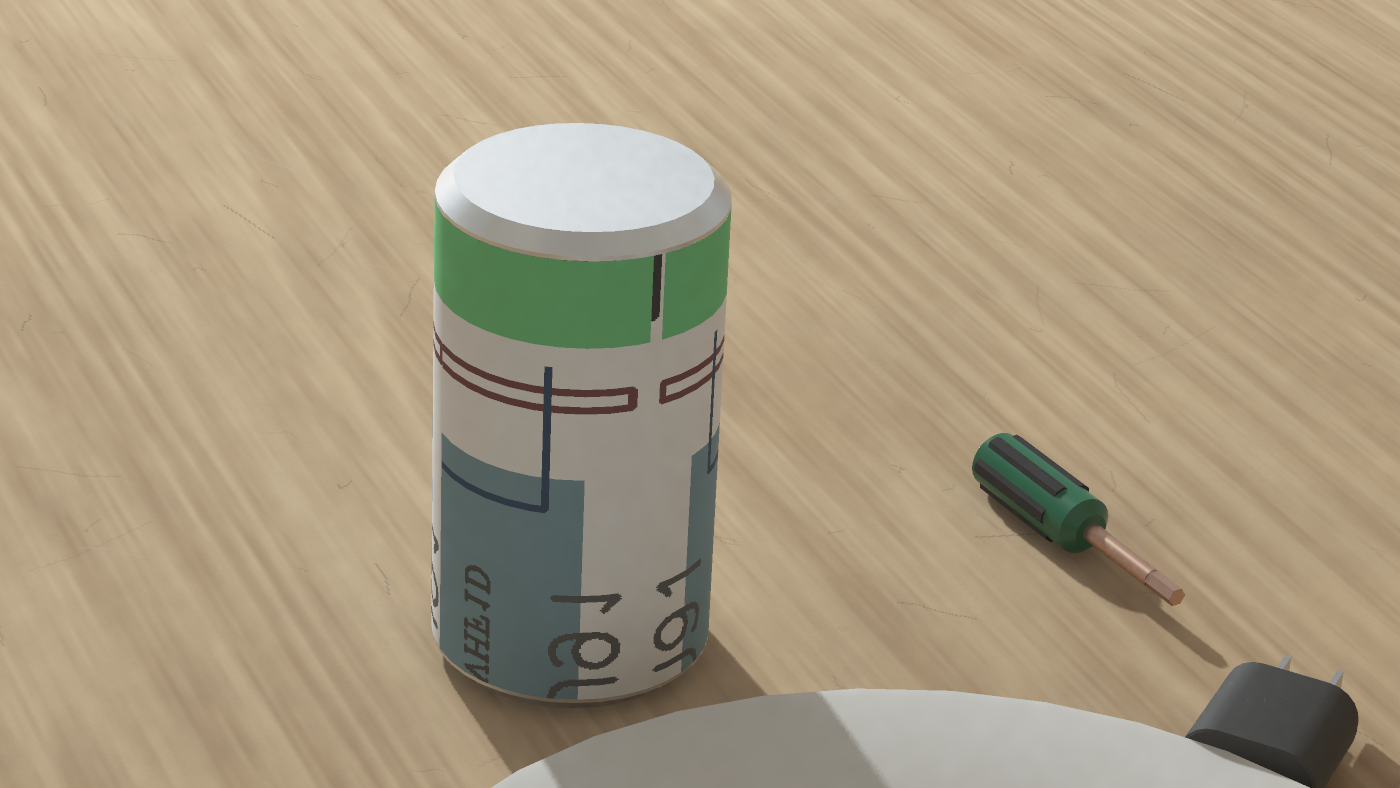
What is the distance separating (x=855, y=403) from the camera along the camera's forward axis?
2.993ft

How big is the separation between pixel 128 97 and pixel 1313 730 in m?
0.488

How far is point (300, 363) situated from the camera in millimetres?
918

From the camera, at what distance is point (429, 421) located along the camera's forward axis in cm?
89.2

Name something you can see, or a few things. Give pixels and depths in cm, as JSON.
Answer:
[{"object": "screwdriver", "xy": [1058, 506], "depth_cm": 84.0}, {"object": "plug", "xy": [1281, 721], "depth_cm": 74.8}]

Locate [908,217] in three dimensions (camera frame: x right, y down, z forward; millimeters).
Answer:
(64, -54, 1019)

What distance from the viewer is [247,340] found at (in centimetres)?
92.9

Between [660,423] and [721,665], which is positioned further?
[721,665]

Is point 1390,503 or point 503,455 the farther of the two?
point 1390,503

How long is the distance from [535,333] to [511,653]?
0.083 meters

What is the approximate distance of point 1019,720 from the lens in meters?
0.752

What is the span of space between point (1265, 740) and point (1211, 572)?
10.5cm

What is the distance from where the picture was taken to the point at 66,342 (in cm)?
92.3

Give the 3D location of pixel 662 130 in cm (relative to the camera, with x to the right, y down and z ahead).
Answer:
(-1.2, -8.4, 106.9)

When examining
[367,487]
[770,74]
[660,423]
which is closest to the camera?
[660,423]

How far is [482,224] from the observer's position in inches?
28.47

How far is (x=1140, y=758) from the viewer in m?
0.742

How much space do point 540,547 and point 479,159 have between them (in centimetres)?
8.8
